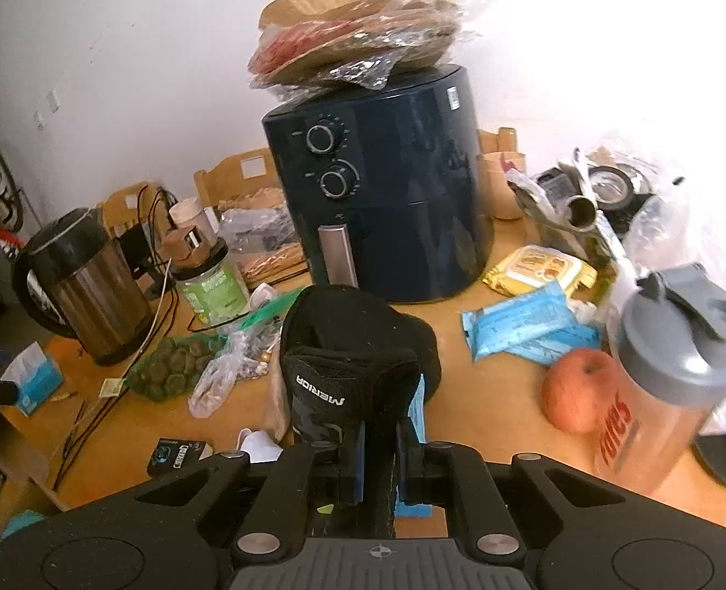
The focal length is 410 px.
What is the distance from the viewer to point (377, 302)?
16.51 inches

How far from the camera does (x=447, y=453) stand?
10.1 cm

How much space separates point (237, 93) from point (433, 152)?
65.1 cm

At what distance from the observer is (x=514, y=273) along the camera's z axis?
1.558ft

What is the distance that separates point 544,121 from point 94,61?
1262 mm

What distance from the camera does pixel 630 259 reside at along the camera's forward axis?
355mm

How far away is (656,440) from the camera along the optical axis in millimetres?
195

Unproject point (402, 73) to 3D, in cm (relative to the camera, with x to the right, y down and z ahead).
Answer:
(4.1, -24.9, 40.8)

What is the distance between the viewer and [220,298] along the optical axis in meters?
0.565

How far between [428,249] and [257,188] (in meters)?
0.608

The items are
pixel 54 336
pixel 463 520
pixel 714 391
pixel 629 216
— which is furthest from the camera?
pixel 54 336

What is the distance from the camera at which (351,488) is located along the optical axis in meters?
0.099

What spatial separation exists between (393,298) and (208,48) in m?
0.764

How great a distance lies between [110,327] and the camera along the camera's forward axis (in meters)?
0.585

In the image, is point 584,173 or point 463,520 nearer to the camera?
point 463,520

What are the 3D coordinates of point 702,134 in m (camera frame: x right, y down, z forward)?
(0.576, -0.296, 0.477)

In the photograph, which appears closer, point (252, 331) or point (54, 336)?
point (252, 331)

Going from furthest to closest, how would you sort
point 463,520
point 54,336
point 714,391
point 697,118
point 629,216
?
point 54,336 → point 697,118 → point 629,216 → point 714,391 → point 463,520

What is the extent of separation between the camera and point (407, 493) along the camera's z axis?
0.324 feet

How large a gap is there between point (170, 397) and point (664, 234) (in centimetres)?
62.0

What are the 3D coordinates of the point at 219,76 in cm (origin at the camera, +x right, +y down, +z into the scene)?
(-33.8, -52.0, 82.1)

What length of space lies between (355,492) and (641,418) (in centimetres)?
19.6

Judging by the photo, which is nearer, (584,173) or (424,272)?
(584,173)
